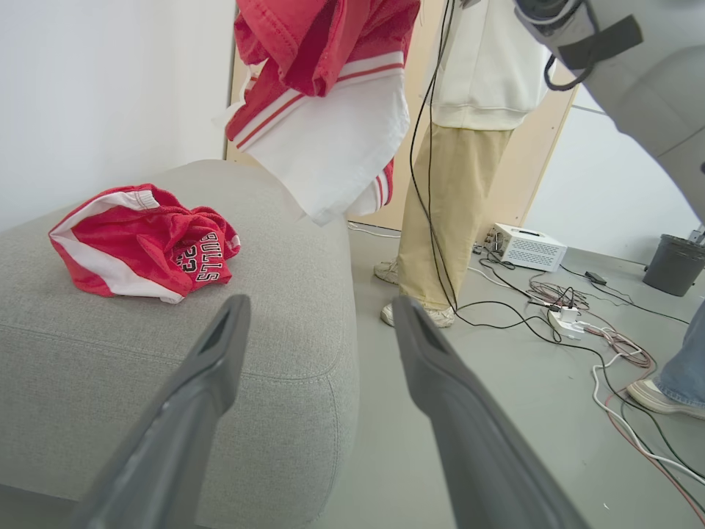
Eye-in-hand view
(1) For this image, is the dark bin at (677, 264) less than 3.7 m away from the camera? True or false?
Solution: True.
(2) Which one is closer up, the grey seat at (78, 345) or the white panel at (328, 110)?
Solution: The white panel.
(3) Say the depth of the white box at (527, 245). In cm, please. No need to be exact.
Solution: 208 cm.
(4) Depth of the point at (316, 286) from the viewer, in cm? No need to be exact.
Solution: 54 cm.
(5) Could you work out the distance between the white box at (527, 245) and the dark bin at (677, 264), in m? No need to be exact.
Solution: 1.03 m.
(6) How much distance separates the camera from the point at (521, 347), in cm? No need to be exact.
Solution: 125 cm.
